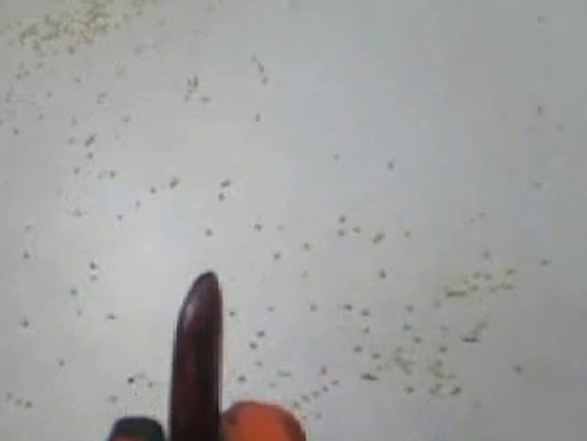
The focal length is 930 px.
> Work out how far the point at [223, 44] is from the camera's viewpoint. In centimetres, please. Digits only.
30.4
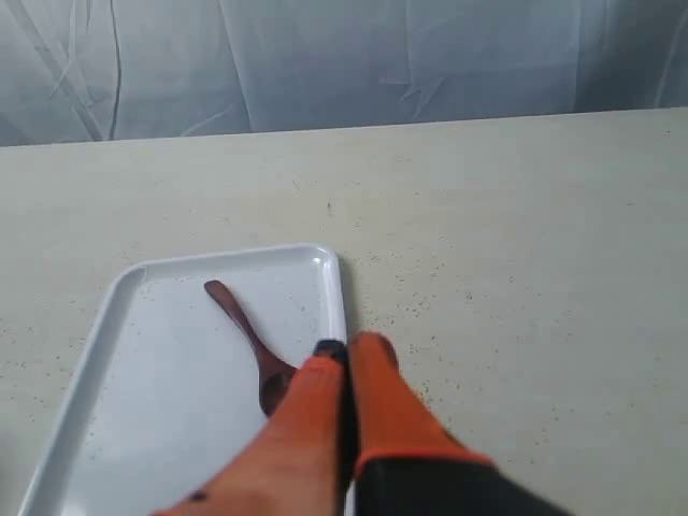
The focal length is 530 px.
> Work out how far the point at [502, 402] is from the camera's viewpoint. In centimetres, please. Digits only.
34.5
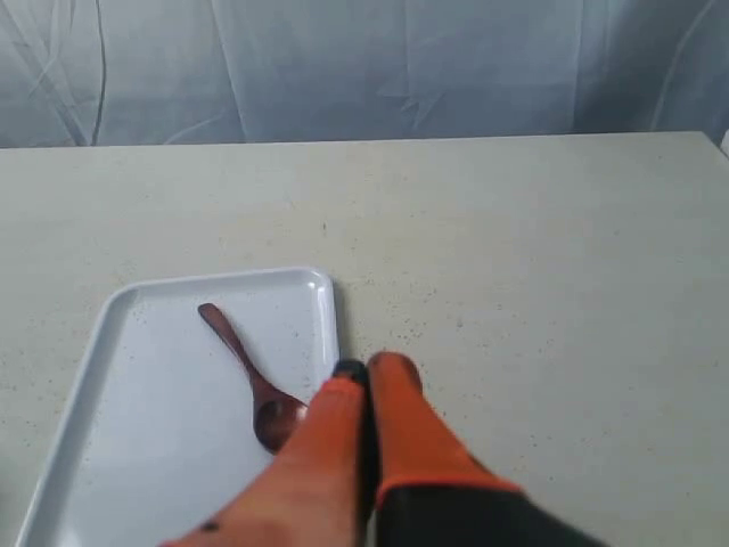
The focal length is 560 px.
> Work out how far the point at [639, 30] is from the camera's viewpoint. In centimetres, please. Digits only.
70.7
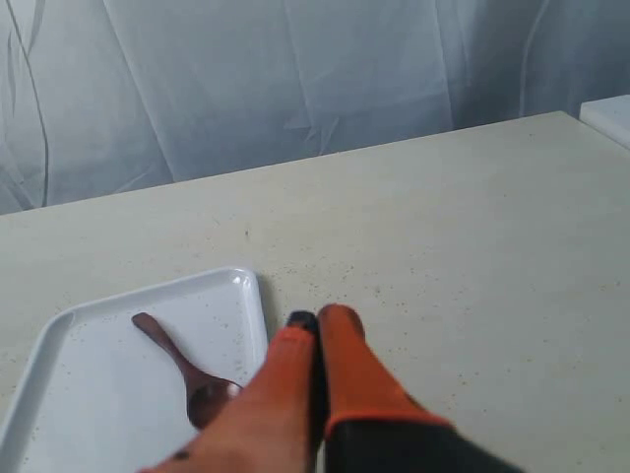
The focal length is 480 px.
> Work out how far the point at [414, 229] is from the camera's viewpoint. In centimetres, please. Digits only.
49.4
